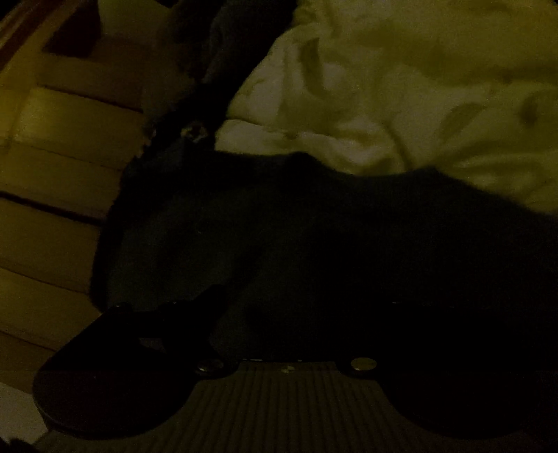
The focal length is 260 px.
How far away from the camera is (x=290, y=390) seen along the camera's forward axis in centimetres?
5.4

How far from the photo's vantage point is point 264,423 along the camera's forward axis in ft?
0.14

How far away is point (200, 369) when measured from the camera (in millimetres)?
59

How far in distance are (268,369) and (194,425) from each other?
0.03 metres

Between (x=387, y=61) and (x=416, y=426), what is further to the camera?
(x=387, y=61)

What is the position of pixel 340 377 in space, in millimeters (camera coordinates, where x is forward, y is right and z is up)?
(58, 14, -36)

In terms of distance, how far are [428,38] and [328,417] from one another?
0.16 m

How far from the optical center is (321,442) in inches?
1.52

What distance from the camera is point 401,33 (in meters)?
0.10

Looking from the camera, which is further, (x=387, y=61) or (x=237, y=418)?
(x=387, y=61)

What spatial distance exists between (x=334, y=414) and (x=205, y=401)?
2.9cm

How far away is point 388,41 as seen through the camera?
11.1 cm

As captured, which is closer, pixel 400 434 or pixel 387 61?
pixel 400 434

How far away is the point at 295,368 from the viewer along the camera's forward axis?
63mm

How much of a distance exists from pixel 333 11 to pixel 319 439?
245 mm

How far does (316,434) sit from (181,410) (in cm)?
3.0

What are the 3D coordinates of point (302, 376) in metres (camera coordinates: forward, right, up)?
(0.060, 0.004, -0.036)

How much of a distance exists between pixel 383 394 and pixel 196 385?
0.04 m

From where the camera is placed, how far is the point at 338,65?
5.65 inches

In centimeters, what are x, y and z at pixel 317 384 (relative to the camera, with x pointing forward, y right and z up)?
(5.6, 0.8, -3.7)

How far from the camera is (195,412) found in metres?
0.04
